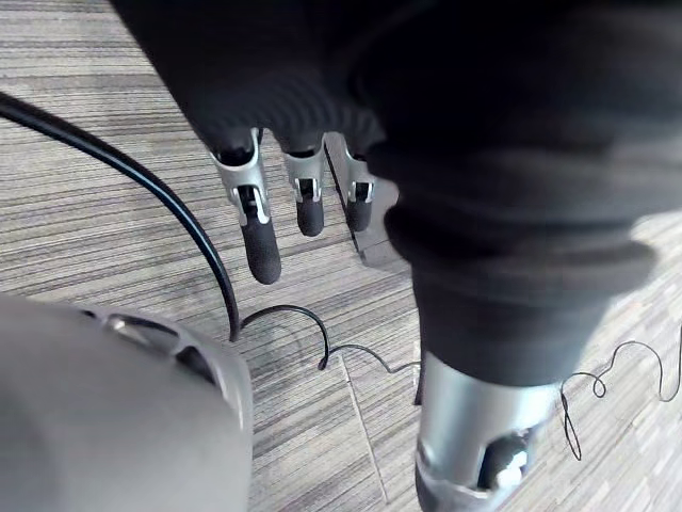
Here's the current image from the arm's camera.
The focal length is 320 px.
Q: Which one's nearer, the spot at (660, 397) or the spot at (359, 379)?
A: the spot at (359, 379)
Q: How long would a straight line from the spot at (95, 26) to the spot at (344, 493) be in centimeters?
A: 88.5 cm
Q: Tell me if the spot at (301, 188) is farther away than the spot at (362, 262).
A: nope
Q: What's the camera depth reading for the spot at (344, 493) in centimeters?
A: 58.4 cm
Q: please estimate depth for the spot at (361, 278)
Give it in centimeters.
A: 66.2 cm
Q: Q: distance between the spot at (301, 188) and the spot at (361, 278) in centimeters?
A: 48.9 cm
